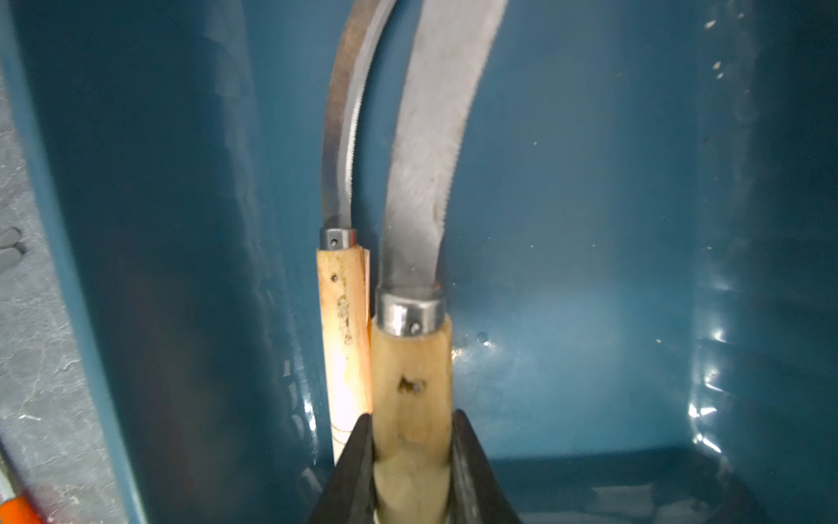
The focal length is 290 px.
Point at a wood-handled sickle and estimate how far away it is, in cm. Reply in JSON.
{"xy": [408, 499], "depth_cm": 7.2}
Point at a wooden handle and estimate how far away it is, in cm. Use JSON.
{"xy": [411, 363], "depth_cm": 6.5}
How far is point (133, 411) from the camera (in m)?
0.091
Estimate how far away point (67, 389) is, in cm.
17.9
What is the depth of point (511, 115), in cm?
12.8
